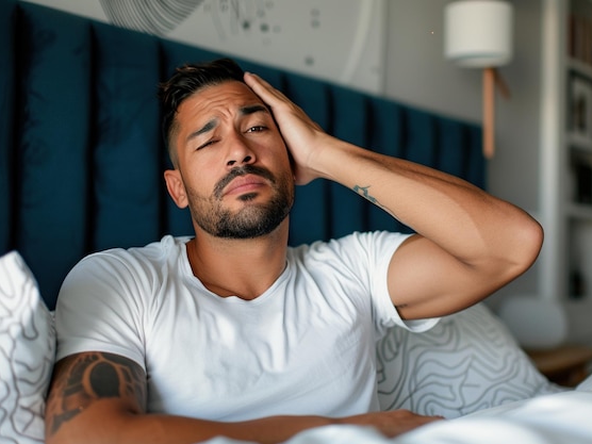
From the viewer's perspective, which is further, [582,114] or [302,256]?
[582,114]

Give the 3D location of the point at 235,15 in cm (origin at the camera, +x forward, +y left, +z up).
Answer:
(157, 14, 50)

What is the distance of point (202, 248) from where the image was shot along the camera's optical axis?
3.69ft

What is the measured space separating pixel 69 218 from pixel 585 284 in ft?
9.35

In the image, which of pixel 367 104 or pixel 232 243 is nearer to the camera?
pixel 232 243

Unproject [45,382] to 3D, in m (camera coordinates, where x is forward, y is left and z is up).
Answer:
(0.76, 0.29, -0.19)

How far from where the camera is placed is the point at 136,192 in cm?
123

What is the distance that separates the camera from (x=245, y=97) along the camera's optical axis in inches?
46.1

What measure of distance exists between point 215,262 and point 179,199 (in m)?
0.17

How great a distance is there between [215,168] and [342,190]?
60cm

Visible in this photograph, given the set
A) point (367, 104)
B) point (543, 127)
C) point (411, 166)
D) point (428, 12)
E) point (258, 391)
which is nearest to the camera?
point (258, 391)

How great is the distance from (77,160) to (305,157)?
1.32 ft

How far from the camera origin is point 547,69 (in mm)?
2739

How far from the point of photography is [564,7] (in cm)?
278

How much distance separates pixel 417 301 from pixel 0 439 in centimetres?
70

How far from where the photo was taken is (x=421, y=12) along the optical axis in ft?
7.24

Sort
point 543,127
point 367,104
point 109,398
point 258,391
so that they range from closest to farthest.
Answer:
point 109,398 → point 258,391 → point 367,104 → point 543,127

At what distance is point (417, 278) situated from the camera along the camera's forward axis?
1.13 metres

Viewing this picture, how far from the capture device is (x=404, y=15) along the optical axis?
213 cm

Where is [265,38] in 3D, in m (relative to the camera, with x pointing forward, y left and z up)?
(1.64, 0.08, 0.46)

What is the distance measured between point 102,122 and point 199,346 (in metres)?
0.50

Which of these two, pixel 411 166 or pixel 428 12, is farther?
pixel 428 12

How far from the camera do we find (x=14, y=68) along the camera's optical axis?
1.09m
